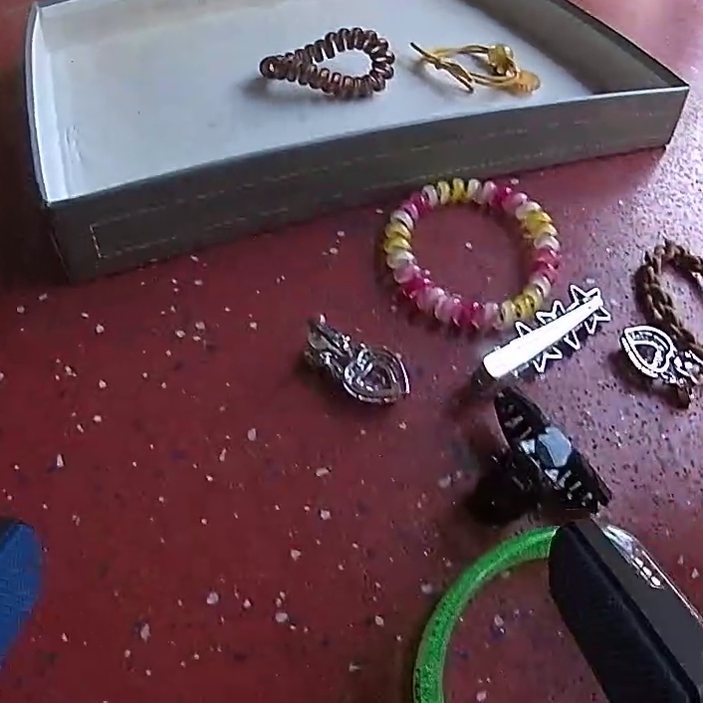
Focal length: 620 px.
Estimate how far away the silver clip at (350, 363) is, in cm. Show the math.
Physical size ≈ 3.3 cm
Edges: (306, 342), (408, 391)
Size in the image = √((408 − 306)² + (391 − 342)²) = 113 px
Depth = focal length × physical size ÷ size in the image = 620 × 3.3 ÷ 113 = 18.1 cm
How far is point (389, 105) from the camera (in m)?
0.264
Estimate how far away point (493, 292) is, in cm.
20.2
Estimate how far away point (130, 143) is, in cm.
25.2
